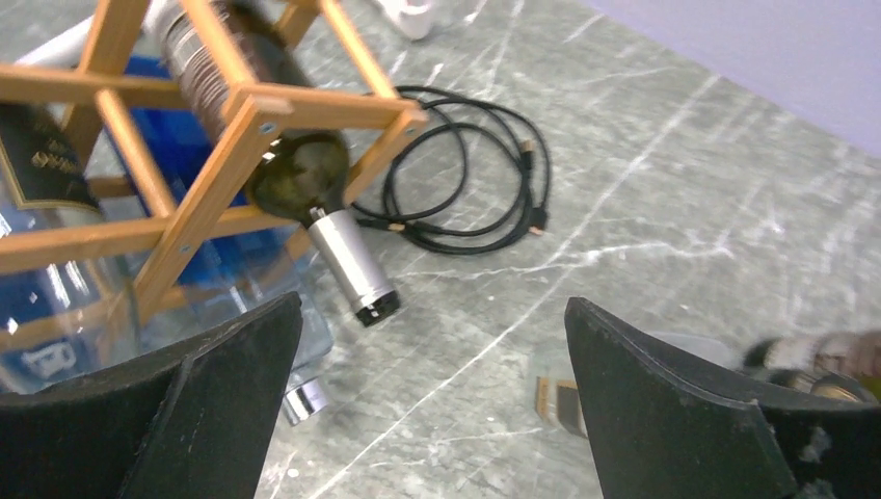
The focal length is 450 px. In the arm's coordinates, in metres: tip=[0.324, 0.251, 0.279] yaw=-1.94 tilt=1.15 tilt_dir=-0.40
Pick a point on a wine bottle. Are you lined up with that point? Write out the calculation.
Wine bottle: pixel (295, 187)
Spot straight below the gripper: (426, 350)
Gap right in the image ≈ -0.078 m
Gap up in the image ≈ 0.083 m
Image right, in the arm's axes = (cos(yaw), sin(yaw)) = (cos(-1.94), sin(-1.94)) = (-0.361, -0.933)
Image up, in the arm's axes = (-sin(yaw), cos(yaw)) = (0.933, -0.361)
Move = gap right × image right + gap up × image up = -0.078 × (-0.361, -0.933) + 0.083 × (0.933, -0.361) = (0.106, 0.043) m
Goal = tip + move = (0.324, 0.251) + (0.106, 0.043) = (0.430, 0.294) m
Length of the move = √(0.106² + 0.043²) = 0.114 m
Lined up (within 0.02 m)? 0.114 ≥ 0.02, so no
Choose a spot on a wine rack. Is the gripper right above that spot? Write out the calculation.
Wine rack: pixel (267, 108)
Spot straight below the gripper: (426, 350)
Gap right in the image ≈ -0.072 m
Gap up in the image ≈ 0.088 m
Image right, in the arm's axes = (cos(yaw), sin(yaw)) = (cos(-1.94), sin(-1.94)) = (-0.361, -0.933)
Image up, in the arm's axes = (-sin(yaw), cos(yaw)) = (0.933, -0.361)
Move = gap right × image right + gap up × image up = -0.072 × (-0.361, -0.933) + 0.088 × (0.933, -0.361) = (0.108, 0.035) m
Goal = tip + move = (0.324, 0.251) + (0.108, 0.035) = (0.432, 0.286) m
Length of the move = √(0.108² + 0.035²) = 0.114 m
Lined up (within 0.02 m)? 0.114 ≥ 0.02, so no
